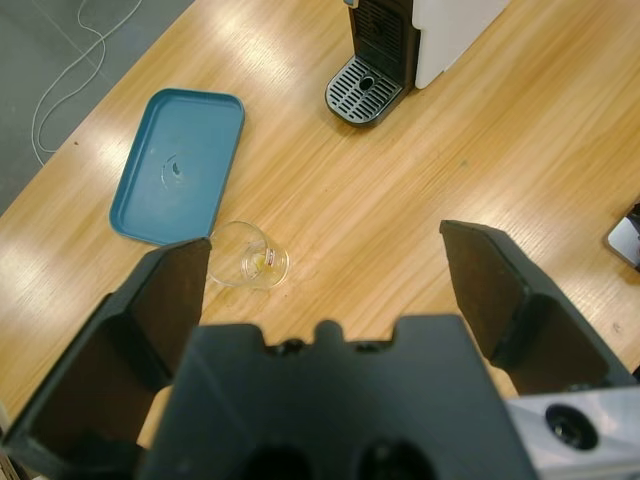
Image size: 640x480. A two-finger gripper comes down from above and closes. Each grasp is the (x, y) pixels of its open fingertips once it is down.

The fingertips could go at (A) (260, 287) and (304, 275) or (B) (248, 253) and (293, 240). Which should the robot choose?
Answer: B

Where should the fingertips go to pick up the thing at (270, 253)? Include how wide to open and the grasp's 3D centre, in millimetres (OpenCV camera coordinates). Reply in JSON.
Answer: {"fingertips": [[253, 251], [290, 264]], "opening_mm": 53, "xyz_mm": [-69, -2, 367]}

